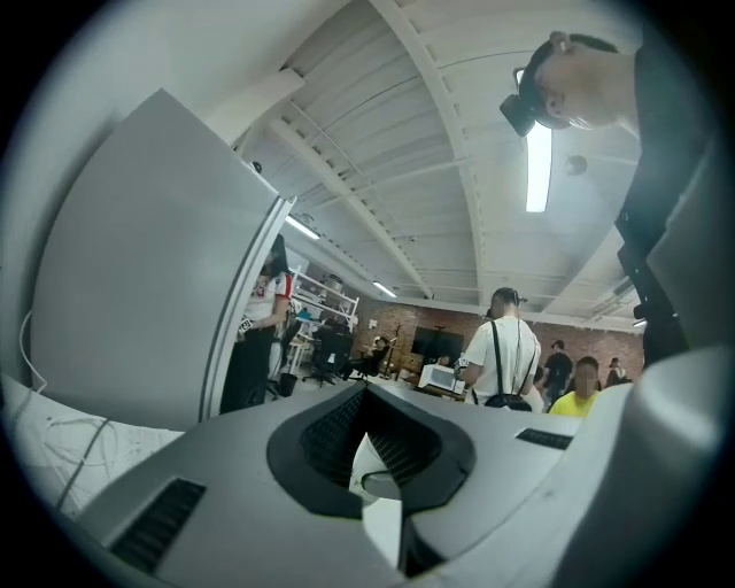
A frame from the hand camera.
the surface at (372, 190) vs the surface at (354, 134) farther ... surface at (372, 190)
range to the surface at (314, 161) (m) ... 1.7
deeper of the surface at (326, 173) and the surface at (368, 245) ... surface at (368, 245)
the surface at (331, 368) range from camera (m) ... 2.8
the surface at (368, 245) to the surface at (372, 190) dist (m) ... 1.6
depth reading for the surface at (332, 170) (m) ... 1.9
